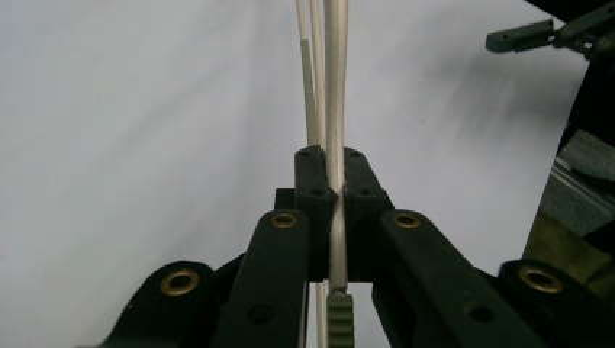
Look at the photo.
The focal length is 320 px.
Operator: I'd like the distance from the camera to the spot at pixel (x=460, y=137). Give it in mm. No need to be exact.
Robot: 287 mm
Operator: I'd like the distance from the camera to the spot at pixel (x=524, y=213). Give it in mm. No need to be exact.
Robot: 264 mm
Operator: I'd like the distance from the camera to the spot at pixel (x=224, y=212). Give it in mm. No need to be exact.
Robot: 212 mm
